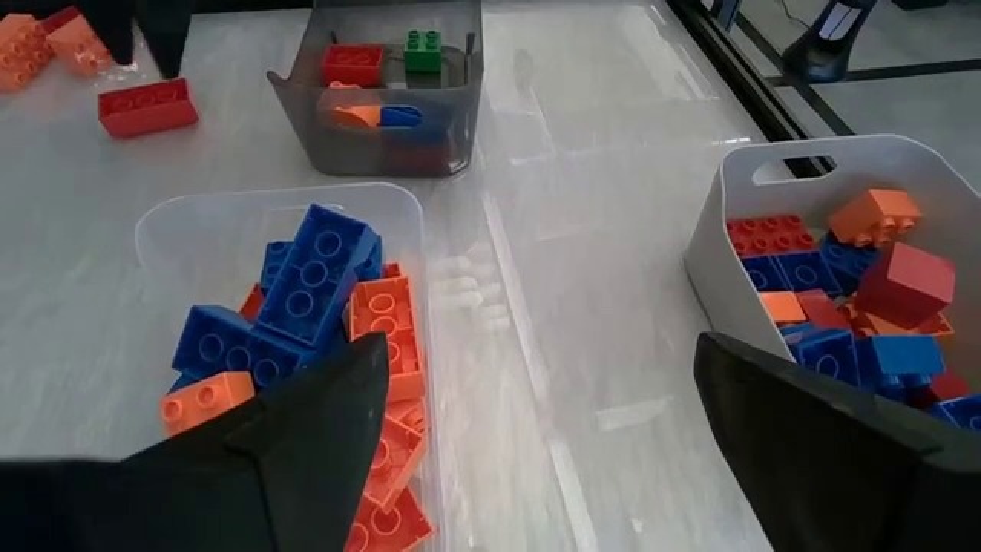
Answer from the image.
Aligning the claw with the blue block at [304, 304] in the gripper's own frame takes 10.3 cm left and 4.2 cm down.
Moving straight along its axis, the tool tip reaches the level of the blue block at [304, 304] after 12.7 cm.
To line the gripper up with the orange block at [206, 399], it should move 13.2 cm left and 6.7 cm down.
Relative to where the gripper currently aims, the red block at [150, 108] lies 28.3 cm left and 4.4 cm up.
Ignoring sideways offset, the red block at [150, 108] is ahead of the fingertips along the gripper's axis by 31.9 cm.
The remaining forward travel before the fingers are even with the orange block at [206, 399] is 8.2 cm.
